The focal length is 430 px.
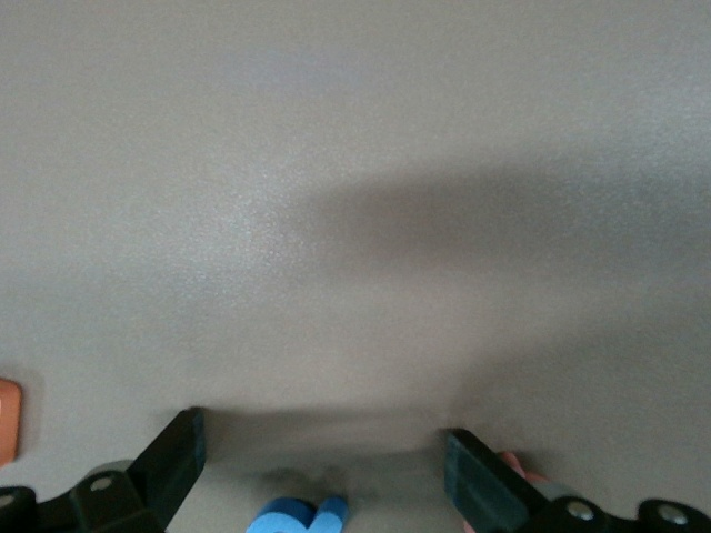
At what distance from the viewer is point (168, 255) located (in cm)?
14.0

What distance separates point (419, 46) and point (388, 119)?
0.073ft

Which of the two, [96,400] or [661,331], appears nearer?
[661,331]

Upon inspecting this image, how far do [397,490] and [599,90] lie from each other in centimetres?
13.4

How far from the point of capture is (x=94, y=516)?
0.296 feet

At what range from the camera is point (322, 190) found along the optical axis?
13.2cm

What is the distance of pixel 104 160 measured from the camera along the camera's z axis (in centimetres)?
14.0

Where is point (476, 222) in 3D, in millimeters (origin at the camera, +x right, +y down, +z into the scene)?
(34, -14, 127)

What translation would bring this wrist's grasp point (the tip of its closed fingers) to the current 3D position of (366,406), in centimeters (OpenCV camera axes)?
(1.3, -1.9, -2.8)

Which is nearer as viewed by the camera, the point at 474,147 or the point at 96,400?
the point at 474,147

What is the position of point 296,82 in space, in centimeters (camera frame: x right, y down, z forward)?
(-1.9, -5.7, 12.9)

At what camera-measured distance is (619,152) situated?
12.0cm

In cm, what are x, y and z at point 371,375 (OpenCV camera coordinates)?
(0.4, 3.3, 13.5)

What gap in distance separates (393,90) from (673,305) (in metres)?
0.102

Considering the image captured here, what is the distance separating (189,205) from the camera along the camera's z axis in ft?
0.452

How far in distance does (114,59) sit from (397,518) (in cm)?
17.3

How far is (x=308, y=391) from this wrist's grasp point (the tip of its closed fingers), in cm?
3.5

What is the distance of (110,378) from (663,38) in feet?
0.650

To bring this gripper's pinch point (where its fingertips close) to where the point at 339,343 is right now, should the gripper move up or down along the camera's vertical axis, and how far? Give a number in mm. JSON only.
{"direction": "up", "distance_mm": 39}

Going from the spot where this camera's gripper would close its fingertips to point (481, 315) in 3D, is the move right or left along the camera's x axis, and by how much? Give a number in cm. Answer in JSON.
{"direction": "right", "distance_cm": 4.7}

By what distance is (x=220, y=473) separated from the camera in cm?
14.6

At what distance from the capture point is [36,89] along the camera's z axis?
140 millimetres

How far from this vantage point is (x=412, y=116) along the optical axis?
4.96 inches

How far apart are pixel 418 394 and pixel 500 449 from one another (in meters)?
0.030
